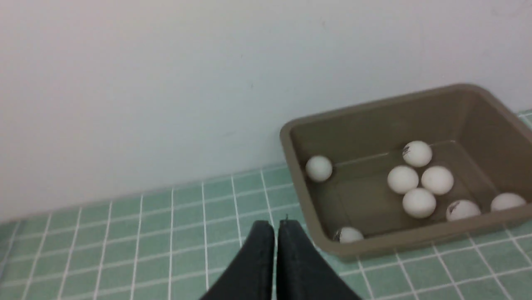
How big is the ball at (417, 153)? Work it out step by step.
Actual size ≈ 3.7 cm
Edges: (417, 141), (417, 166)
Size in the image = 166 - 141 = 25 px
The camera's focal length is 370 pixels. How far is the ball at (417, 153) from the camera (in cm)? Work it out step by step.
Depth = focal length * actual size / size in the image = 370 * 3.7 / 25 = 54.8 cm
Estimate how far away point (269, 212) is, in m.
0.529
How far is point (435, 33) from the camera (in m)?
0.456
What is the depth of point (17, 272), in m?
0.514
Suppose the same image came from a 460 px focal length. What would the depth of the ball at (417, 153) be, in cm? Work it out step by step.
Depth = focal length * actual size / size in the image = 460 * 3.7 / 25 = 68.1 cm
